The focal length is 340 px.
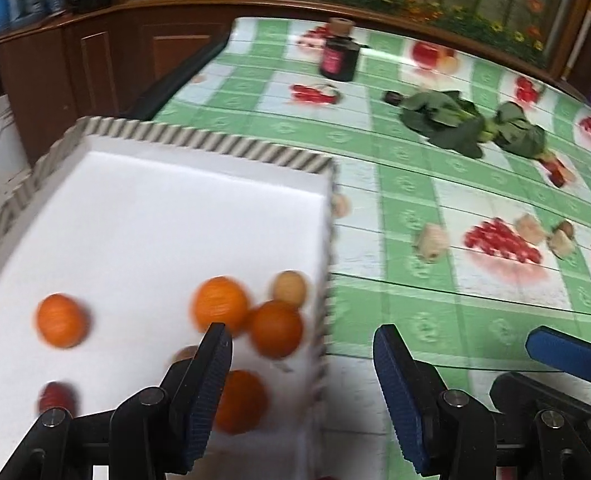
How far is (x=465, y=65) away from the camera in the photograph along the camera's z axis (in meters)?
0.500

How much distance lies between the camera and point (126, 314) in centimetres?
18.4

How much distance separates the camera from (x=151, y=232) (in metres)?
0.227

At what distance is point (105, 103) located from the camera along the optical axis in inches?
48.50

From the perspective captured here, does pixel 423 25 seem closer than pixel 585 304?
No

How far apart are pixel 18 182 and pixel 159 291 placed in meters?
1.727

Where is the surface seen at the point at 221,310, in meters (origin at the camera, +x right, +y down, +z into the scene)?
(-0.038, 0.036, 0.171)

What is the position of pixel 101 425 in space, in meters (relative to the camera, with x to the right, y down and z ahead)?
(-0.050, 0.047, 0.068)

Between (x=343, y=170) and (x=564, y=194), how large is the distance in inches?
13.16

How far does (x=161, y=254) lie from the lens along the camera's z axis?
216 millimetres

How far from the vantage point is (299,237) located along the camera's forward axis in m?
0.248

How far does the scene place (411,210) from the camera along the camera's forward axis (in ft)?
0.949

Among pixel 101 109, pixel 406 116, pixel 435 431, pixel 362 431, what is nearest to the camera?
pixel 435 431

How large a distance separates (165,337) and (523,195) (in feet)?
1.294

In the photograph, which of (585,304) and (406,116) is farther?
(406,116)

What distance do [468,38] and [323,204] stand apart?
1292 millimetres

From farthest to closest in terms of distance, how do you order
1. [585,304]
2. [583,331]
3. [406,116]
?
[406,116] → [585,304] → [583,331]

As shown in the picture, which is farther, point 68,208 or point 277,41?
point 277,41

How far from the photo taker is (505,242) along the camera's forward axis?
0.279 meters

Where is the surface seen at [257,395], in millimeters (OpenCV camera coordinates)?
(-17, 71, 145)

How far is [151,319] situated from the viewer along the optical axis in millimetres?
186

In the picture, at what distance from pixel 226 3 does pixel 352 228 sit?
1.124 m

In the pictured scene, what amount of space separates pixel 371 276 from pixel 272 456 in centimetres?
13.8
